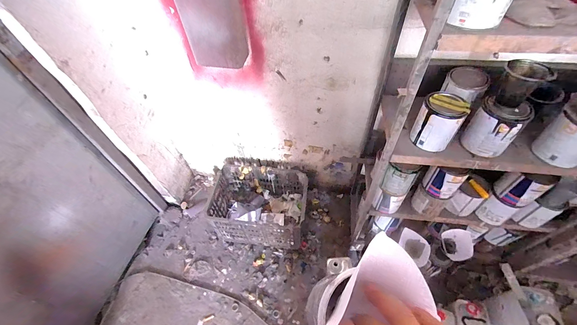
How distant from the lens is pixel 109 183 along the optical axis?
1161 mm

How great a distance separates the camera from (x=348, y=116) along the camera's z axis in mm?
1098

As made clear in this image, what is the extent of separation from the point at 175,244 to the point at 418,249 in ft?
4.104

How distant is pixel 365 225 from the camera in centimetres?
135.1

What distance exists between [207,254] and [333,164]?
85.3 centimetres

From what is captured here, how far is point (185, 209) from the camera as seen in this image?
1552mm

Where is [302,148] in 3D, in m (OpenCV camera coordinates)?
(0.072, -0.071, 1.312)

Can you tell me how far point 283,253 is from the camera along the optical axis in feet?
4.430

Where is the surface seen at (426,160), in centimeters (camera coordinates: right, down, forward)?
(39.2, -0.5, 71.5)

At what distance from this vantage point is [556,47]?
1.436 feet

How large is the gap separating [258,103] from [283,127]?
0.172 meters

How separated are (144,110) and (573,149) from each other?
5.006 feet

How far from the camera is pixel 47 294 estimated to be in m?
0.959

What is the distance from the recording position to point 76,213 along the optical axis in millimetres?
1010

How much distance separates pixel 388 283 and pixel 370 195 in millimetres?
718

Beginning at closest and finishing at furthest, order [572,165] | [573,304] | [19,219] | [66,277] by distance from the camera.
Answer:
[572,165] → [19,219] → [66,277] → [573,304]

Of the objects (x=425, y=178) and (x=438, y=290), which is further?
(x=438, y=290)

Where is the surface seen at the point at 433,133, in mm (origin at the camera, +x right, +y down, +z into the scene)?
(390, -78, 677)

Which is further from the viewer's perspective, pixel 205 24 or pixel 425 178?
pixel 425 178

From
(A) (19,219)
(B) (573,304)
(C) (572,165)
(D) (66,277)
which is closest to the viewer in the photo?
(C) (572,165)

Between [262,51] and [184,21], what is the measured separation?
26.5 centimetres

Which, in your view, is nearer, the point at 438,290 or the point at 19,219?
the point at 19,219

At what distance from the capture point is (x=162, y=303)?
1.254 metres
